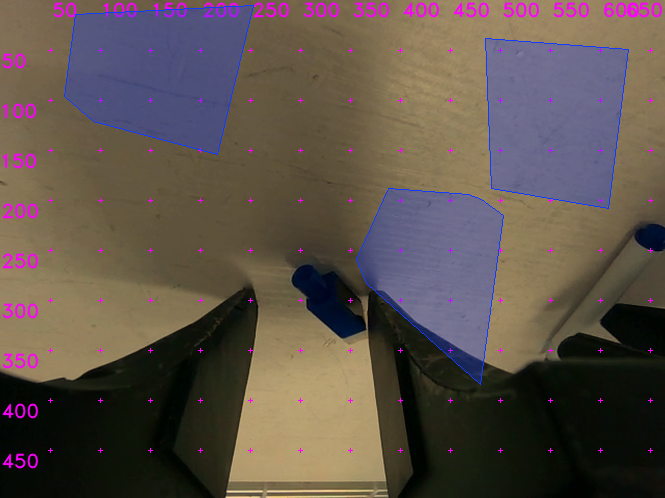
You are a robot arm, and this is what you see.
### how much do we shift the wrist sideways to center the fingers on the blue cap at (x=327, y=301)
right: 0.6cm

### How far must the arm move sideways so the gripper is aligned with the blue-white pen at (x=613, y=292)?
right: 12.1cm

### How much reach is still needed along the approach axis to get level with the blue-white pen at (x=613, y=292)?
1.0cm

